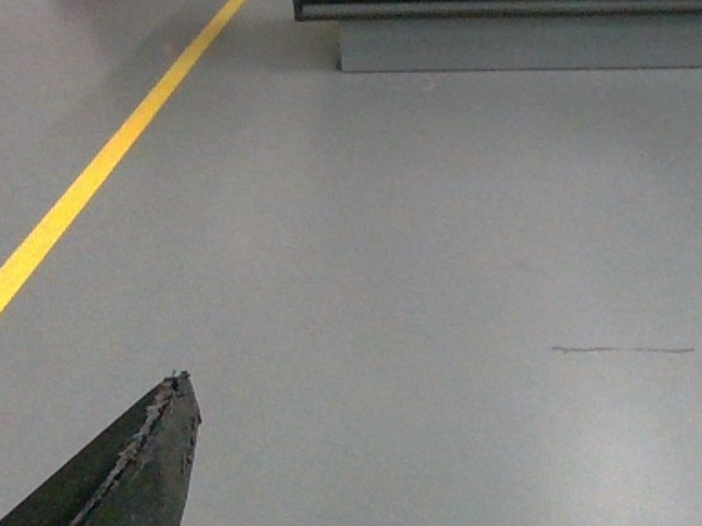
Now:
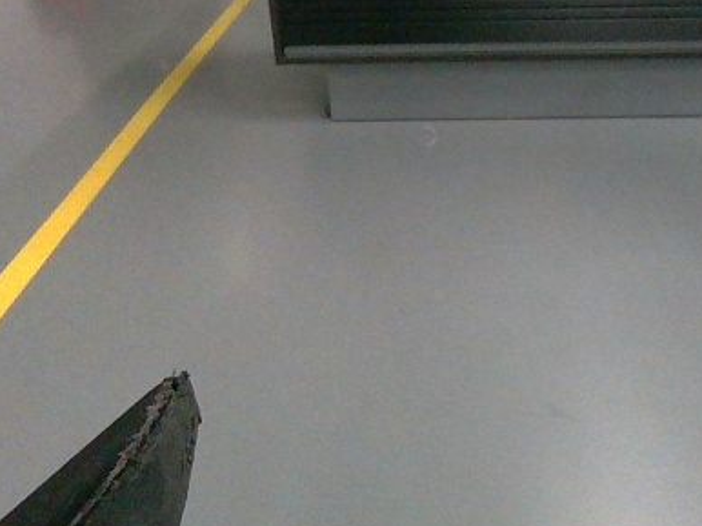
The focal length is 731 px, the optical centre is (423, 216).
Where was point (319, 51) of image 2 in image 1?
[334, 9]
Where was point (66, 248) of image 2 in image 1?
[127, 165]
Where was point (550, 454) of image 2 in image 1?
[524, 295]
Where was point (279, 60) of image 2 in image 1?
[298, 17]
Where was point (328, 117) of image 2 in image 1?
[339, 70]
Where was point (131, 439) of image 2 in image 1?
on the gripper
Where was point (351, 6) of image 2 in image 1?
out of view
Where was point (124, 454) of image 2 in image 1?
on the gripper
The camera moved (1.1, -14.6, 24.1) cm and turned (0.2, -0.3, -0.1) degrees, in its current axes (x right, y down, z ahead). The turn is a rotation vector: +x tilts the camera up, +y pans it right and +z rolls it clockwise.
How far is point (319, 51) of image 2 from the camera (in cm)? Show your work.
In image 1: (334, 9)
Lens distortion: small
With the camera's turn undone = (334, 9) rotated by (-0.2, 0.3, 0.1) degrees = (338, 12)
Parallax in y = 12 - 51 = -39 px
Pixels from centre = 12 - 216 = -204 px
Depth = (focal length · move down - pixels from centre · move ahead) / parallax = (731 · (-14.6) - (-204) · 24.1) / (-39) = (-10672.6 - (-4916.4)) / (-39) = -5756.2 / (-39) = 147.6 cm
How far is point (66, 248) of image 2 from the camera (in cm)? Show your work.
In image 1: (127, 165)
Lens distortion: small
With the camera's turn undone = (127, 165) rotated by (-0.2, 0.3, 0.1) degrees = (132, 167)
Parallax in y = 167 - 248 = -81 px
Pixels from centre = 167 - 216 = -49 px
Depth = (focal length · move down - pixels from centre · move ahead) / parallax = (731 · (-14.6) - (-49) · 24.1) / (-81) = (-10672.6 - (-1180.9)) / (-81) = -9491.7 / (-81) = 117.2 cm
